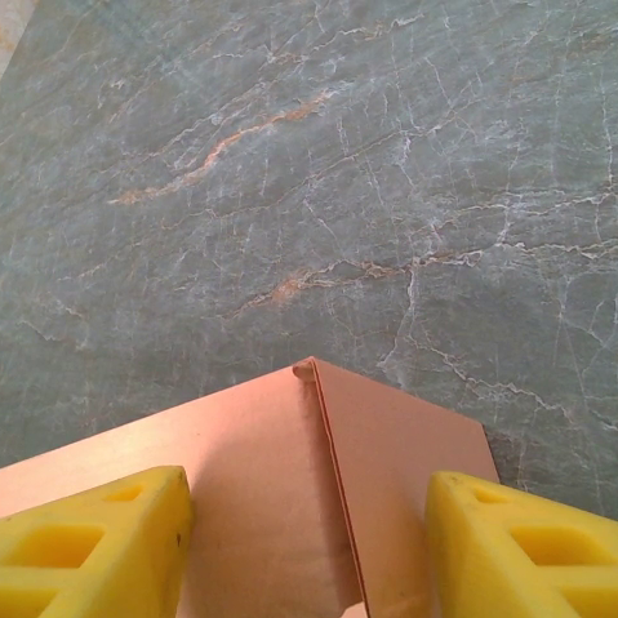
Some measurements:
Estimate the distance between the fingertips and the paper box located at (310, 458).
0.5 in

